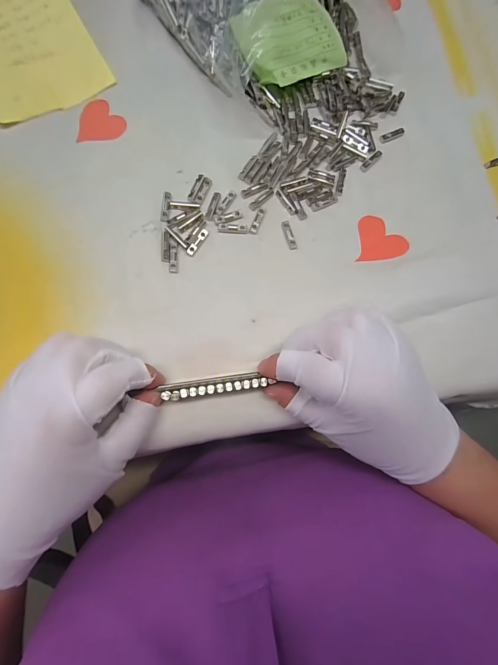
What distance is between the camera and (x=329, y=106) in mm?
276

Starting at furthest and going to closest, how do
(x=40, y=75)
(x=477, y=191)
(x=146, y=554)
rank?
(x=477, y=191) > (x=40, y=75) > (x=146, y=554)

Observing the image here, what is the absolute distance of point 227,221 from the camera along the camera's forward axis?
250 millimetres

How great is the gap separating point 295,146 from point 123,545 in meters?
0.32

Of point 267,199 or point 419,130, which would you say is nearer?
point 267,199

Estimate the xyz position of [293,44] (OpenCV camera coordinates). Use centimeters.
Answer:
(3.7, -24.2, 26.6)

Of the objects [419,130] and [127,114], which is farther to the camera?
[419,130]

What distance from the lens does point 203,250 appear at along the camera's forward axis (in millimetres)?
247

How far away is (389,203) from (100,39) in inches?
10.87

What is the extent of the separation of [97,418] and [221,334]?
0.334 ft

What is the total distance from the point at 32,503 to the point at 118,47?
1.113 feet

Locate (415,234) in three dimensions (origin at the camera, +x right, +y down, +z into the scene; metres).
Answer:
(0.141, -0.082, 0.266)

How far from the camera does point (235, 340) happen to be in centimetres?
23.8

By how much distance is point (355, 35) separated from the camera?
0.29m

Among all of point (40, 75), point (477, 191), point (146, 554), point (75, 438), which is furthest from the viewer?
point (477, 191)

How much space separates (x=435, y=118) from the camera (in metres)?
0.29

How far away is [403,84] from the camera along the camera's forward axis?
0.29m

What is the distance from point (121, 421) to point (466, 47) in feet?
1.49

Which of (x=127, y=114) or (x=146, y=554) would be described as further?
(x=127, y=114)

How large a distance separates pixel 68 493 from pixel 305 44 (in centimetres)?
37.6

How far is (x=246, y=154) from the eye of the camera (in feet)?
0.86

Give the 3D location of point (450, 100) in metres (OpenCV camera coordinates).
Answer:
(0.189, -0.217, 0.295)

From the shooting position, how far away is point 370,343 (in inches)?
7.36
